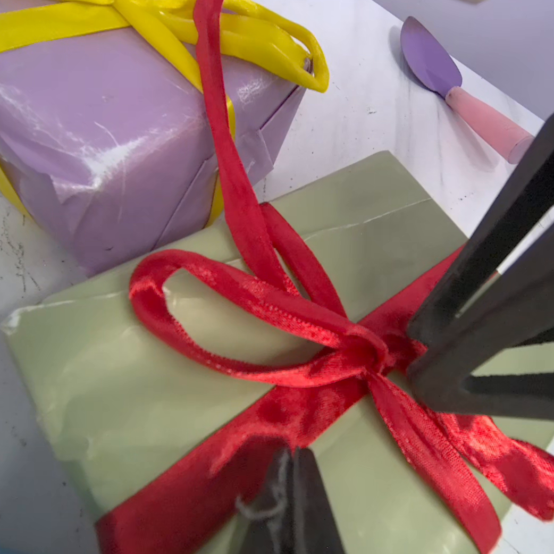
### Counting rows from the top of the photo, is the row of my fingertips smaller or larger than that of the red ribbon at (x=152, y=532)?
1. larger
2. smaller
2

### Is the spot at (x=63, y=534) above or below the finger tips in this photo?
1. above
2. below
2

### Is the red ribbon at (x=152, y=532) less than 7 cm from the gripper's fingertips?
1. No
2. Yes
2

